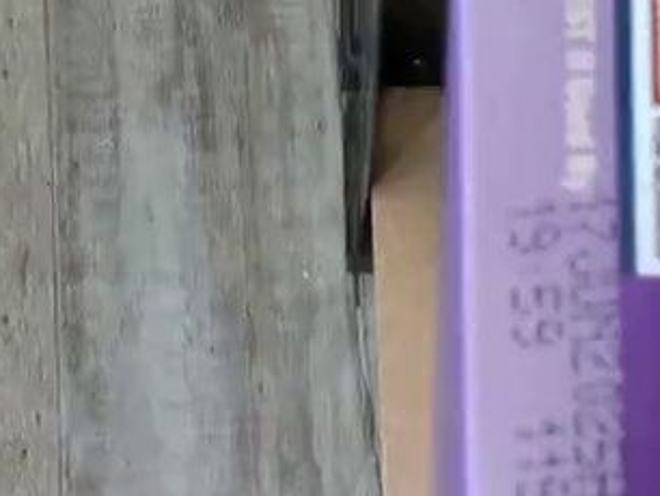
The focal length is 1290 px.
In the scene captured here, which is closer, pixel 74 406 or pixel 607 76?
pixel 607 76

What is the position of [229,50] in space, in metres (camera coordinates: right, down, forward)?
(-0.030, -0.058, 0.392)

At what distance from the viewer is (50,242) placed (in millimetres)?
380

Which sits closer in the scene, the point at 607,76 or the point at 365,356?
the point at 607,76

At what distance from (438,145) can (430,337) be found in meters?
0.046

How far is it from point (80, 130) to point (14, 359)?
0.229 ft

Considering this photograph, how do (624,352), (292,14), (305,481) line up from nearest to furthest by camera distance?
(624,352) < (305,481) < (292,14)

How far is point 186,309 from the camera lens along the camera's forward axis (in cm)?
37.7

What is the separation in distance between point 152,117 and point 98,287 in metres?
0.053

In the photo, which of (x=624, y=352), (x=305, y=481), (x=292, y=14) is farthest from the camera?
(x=292, y=14)

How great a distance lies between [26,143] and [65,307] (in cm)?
5.0

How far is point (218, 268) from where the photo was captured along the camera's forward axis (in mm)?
380

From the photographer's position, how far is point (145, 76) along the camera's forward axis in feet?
1.279

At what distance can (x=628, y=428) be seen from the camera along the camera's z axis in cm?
10.1

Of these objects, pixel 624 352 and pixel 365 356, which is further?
pixel 365 356

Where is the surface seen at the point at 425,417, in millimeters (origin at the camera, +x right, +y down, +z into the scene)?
(22, 39, 296)

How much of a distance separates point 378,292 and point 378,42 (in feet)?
0.338

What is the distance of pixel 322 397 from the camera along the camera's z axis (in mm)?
373

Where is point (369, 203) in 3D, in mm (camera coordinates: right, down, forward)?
(10, -11, 317)

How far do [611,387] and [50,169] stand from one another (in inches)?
11.95

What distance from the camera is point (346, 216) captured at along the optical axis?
364 millimetres

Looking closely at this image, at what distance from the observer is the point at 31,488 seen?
36.7 centimetres

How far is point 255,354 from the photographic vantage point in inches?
14.76
